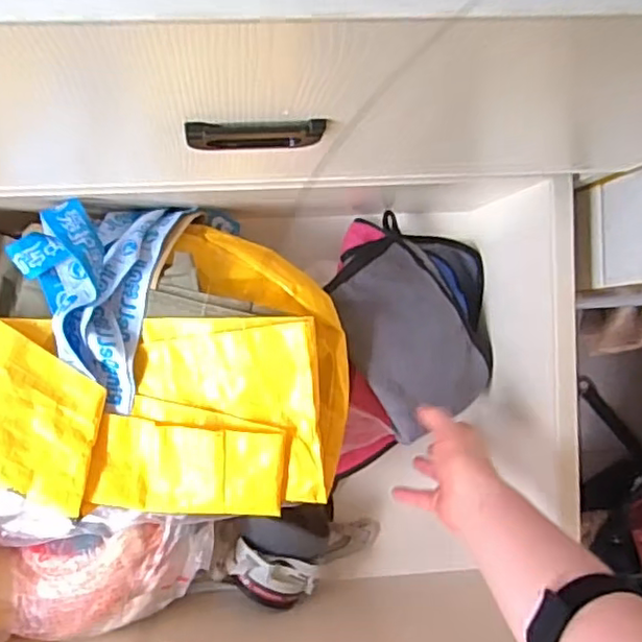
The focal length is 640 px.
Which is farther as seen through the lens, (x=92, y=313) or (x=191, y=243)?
(x=191, y=243)

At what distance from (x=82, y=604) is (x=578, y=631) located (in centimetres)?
41.3

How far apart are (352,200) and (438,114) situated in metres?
0.126

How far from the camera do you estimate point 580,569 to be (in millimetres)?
411

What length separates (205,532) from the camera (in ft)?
1.992

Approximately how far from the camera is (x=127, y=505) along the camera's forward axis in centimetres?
55.2

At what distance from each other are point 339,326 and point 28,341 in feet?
0.893

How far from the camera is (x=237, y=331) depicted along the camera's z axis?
547 mm

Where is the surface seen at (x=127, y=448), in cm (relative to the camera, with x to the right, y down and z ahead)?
(-17.0, 11.2, 55.0)

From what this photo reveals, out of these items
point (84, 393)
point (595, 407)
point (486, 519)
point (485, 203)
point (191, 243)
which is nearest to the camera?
point (486, 519)

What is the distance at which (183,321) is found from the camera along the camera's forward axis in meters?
0.553

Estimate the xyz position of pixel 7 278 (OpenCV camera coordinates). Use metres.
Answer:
(-0.282, -0.038, 0.557)

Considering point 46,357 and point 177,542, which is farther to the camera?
point 177,542

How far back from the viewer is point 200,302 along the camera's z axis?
1.814 feet

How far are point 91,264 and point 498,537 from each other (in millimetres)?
380

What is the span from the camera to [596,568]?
16.25 inches

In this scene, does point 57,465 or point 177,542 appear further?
point 177,542

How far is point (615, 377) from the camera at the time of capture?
1.224m

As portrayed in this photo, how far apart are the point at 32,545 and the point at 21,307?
0.218 meters

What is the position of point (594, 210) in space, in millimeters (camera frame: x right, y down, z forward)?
(249, -101, 614)

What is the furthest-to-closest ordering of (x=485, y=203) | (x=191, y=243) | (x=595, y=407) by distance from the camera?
(x=595, y=407) → (x=485, y=203) → (x=191, y=243)

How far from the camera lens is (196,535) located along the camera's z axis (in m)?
0.604

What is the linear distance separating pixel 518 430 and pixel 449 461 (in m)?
0.162
